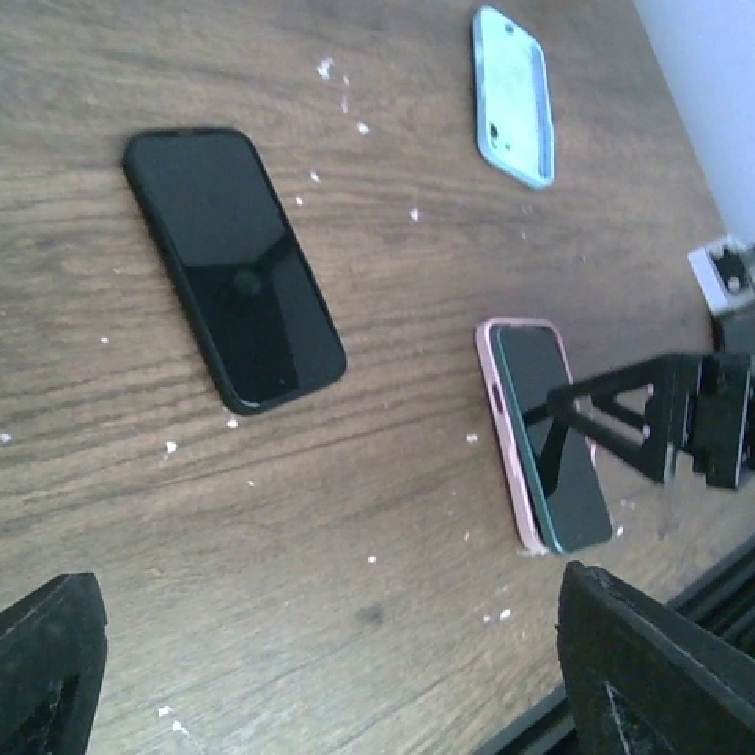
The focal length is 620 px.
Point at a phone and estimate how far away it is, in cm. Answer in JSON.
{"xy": [260, 318], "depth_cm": 31.3}
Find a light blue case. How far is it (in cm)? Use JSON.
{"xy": [511, 77], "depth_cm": 51.1}
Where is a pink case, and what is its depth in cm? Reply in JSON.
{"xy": [489, 370], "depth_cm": 39.8}
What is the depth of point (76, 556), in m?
0.249
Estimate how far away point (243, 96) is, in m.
0.360
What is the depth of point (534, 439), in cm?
38.8
